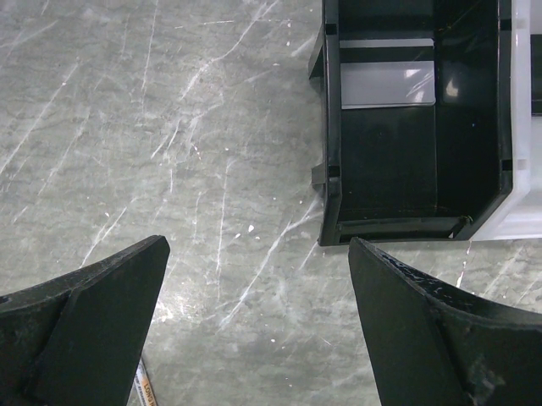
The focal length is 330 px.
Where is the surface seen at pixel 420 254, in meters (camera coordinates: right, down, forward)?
(0.133, 0.043, 0.293)

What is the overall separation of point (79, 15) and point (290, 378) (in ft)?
1.21

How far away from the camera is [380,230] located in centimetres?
25.0

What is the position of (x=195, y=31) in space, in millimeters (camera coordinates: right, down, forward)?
(-65, -150, 284)

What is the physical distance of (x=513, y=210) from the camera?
24.1 centimetres

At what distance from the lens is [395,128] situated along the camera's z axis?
0.935 ft

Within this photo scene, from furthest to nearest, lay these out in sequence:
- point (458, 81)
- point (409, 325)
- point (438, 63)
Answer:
1. point (438, 63)
2. point (458, 81)
3. point (409, 325)

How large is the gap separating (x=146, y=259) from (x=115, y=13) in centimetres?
25.6

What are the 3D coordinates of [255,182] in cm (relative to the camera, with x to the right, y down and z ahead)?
(-1.3, -2.0, 29.0)

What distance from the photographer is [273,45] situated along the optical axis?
28.5 centimetres

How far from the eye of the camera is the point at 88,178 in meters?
0.29

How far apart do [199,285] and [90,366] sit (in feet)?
0.67

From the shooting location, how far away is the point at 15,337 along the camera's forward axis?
65mm

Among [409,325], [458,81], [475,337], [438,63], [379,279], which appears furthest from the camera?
[438,63]

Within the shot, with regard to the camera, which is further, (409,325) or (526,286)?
(526,286)

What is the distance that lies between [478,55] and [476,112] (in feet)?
0.13

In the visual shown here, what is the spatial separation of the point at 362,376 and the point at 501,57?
272 mm

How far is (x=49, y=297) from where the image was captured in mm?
80

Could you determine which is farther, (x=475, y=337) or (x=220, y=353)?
(x=220, y=353)

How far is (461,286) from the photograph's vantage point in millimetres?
294

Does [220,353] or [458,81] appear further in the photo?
[220,353]

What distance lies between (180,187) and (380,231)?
170mm

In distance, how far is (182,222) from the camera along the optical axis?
0.29 m
